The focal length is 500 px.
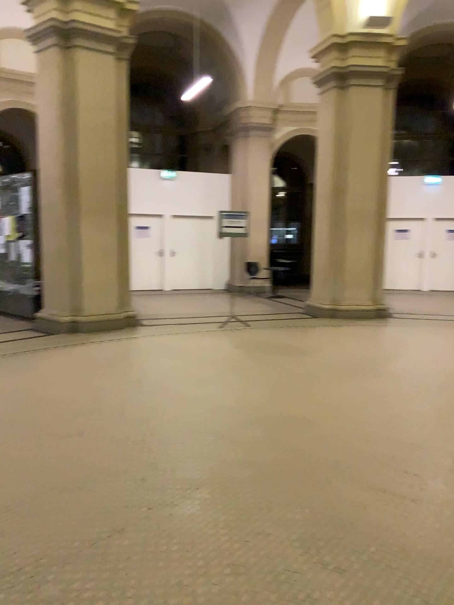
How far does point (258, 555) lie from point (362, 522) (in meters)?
0.59

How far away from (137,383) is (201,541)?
8.37 ft

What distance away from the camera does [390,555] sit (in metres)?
2.22

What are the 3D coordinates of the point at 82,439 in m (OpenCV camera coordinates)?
(-0.97, 0.97, 3.38)

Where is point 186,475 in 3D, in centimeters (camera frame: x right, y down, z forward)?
(-23, 104, 290)

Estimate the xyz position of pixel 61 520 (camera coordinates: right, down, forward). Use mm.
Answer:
(-796, 1084, 2424)

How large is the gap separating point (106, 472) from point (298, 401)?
187 centimetres

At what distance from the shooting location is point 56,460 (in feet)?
10.0

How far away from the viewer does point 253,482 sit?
2.83 m

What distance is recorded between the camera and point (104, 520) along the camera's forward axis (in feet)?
7.97

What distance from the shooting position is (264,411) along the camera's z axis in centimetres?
401

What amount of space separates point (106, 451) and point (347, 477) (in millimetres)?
1502

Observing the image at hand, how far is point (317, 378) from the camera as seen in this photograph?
194 inches

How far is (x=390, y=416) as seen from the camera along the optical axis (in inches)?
156

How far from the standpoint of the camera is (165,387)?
4590 mm

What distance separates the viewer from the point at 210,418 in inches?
151
